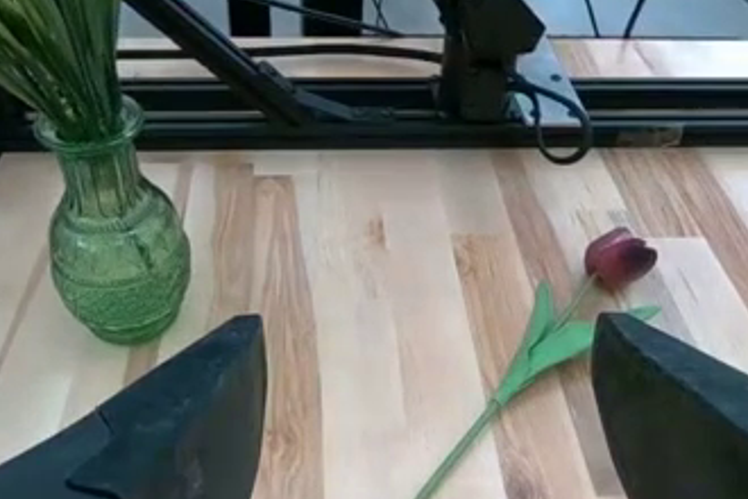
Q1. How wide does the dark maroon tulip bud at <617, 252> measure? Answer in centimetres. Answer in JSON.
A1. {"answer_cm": 3.6}

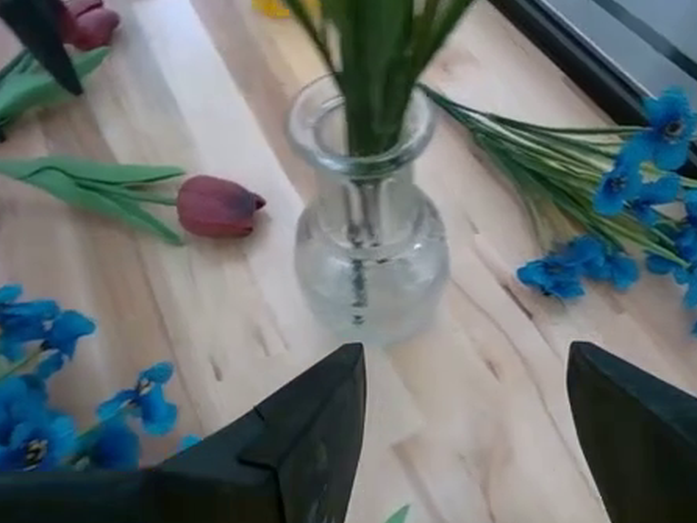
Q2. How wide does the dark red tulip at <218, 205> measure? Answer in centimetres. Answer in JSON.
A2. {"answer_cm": 4.4}

